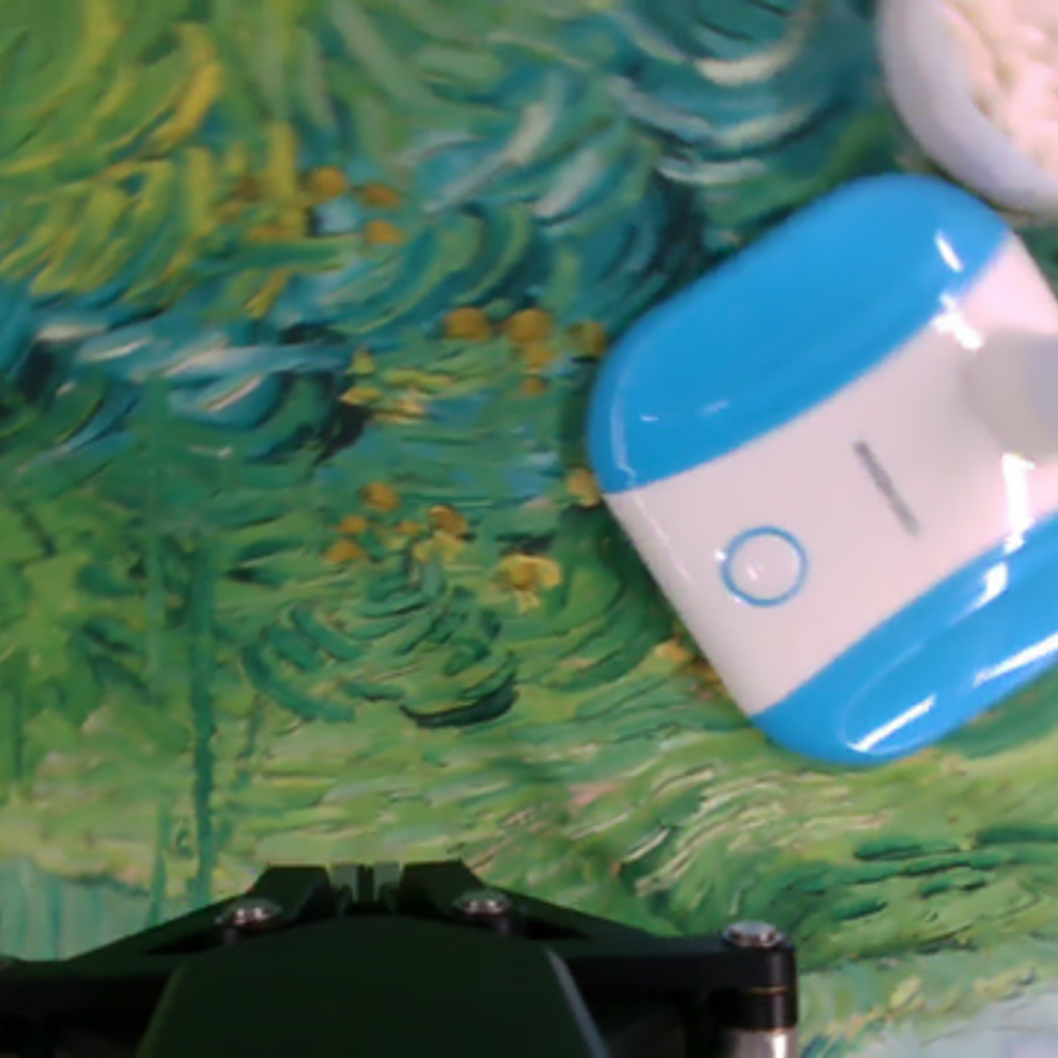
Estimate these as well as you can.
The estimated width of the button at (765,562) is 3 cm.
